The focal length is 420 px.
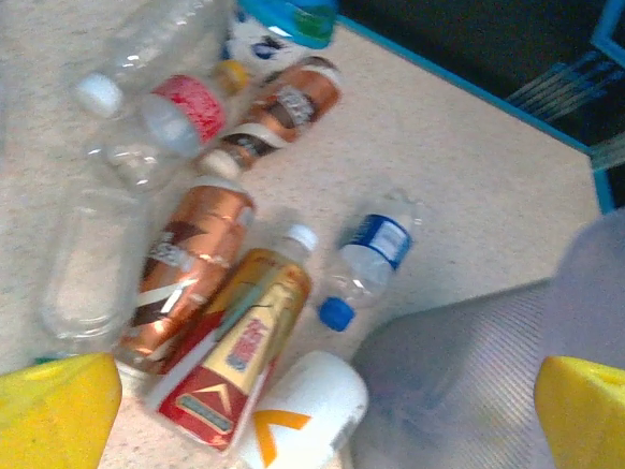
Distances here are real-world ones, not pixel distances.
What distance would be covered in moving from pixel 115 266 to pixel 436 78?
1.657ft

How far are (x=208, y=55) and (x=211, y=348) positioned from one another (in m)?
0.29

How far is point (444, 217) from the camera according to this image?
20.74 inches

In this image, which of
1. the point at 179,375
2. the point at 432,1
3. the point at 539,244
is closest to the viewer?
the point at 179,375

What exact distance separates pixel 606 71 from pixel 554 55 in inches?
3.87

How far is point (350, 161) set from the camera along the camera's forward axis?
1.549 ft

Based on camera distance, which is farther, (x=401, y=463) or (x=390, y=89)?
(x=390, y=89)

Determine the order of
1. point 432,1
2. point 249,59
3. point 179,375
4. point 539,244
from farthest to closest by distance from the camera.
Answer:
point 539,244 > point 432,1 > point 249,59 > point 179,375

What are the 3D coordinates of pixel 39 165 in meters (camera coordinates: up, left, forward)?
(0.052, 0.206, 0.314)

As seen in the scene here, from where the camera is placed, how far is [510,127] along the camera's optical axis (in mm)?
670

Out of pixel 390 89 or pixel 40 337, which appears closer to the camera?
pixel 40 337

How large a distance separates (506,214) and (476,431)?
41.5cm

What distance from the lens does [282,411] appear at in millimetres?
299

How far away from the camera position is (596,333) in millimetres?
203

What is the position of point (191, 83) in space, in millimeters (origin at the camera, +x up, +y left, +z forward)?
(121, 96, 331)

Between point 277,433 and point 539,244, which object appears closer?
point 277,433

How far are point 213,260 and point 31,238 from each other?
13.0cm

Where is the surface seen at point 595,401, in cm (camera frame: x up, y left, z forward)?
(-3.0, -5.1, 7.4)

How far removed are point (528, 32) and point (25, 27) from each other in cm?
59.6

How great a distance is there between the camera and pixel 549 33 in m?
0.57

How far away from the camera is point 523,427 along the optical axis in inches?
8.73

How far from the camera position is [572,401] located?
0.08 metres

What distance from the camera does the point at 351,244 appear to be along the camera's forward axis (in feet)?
1.31
